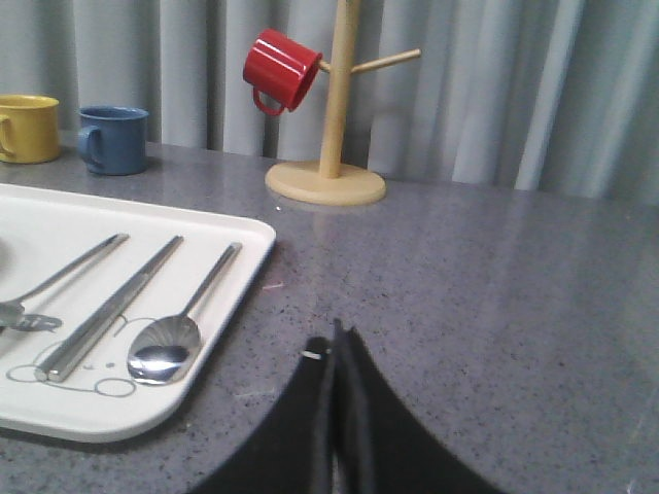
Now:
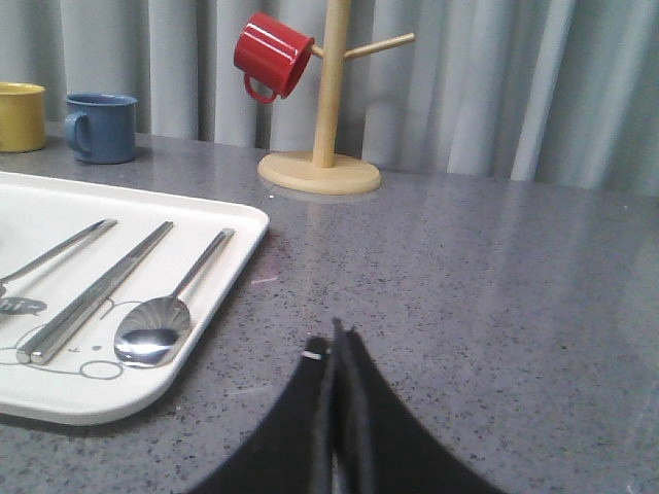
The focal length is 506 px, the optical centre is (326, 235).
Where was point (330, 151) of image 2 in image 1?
[336, 162]
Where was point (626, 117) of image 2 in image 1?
[630, 128]
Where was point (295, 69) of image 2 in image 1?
[302, 84]
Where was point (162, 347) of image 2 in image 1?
[173, 364]
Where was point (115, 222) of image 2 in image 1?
[127, 237]
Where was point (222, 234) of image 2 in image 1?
[231, 248]
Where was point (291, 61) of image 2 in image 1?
[300, 76]
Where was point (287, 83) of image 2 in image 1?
[295, 97]
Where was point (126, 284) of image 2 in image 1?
[138, 301]
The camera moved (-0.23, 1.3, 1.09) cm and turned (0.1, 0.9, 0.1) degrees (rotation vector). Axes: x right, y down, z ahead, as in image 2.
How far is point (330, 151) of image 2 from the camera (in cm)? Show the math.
In image 1: (336, 162)
Lens distortion: small
Corrected for the turn = (336, 162) rotated by (-0.1, -0.9, -0.1) degrees = (328, 163)
Parallax in y = 163 − 151 = 12 px
Pixels from centre = 163 − 235 = -72 px
Depth = (focal length × move down − pixels from centre × move ahead) ÷ parallax = (506 × 1.3 − (-72) × 1.09) ÷ 12 = (657.8 − (-78.48)) ÷ 12 = 736.28 ÷ 12 = 61.4 cm
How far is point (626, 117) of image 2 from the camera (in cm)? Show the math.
In image 1: (630, 128)
Lens distortion: small
Corrected for the turn = (630, 128) rotated by (-0.1, -0.9, -0.1) degrees = (619, 129)
Parallax in y = 129 − 117 = 12 px
Pixels from centre = 129 − 235 = -106 px
Depth = (focal length × move down − pixels from centre × move ahead) ÷ parallax = (506 × 1.3 − (-106) × 1.09) ÷ 12 = (657.8 − (-115.54)) ÷ 12 = 773.34 ÷ 12 = 64.4 cm
